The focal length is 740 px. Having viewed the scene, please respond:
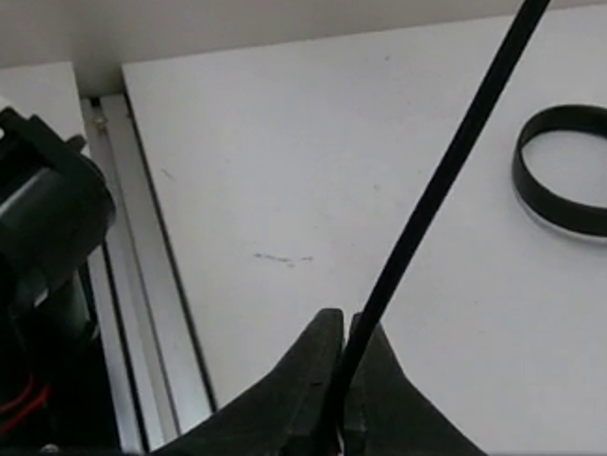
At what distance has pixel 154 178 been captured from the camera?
0.571 m

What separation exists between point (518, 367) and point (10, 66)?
0.482 meters

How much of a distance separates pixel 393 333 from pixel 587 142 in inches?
10.87

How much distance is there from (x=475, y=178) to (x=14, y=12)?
0.393 metres

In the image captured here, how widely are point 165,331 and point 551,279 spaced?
0.880ft

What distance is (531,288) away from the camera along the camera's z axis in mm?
504

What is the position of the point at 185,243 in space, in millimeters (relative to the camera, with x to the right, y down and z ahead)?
(-81, 11, 526)

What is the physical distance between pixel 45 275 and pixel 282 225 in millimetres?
214

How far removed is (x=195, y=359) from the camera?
1.521 feet

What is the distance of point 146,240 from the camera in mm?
537

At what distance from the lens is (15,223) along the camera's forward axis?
344 mm

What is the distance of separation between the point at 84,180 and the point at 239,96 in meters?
0.298

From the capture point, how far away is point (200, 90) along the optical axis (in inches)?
25.62

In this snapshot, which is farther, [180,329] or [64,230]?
[180,329]

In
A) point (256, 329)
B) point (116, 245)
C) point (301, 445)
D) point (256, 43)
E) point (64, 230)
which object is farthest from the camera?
point (256, 43)

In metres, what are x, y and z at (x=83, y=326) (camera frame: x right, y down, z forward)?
(-0.128, 0.058, 0.444)

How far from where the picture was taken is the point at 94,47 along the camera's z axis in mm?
653

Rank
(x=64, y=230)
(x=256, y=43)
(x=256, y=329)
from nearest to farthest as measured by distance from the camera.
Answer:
1. (x=64, y=230)
2. (x=256, y=329)
3. (x=256, y=43)

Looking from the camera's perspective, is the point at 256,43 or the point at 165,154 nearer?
the point at 165,154

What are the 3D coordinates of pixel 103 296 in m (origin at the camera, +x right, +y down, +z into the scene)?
(-0.129, 0.045, 0.492)

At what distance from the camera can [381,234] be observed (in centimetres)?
53.6

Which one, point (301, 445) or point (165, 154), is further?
point (165, 154)

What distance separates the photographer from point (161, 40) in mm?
668
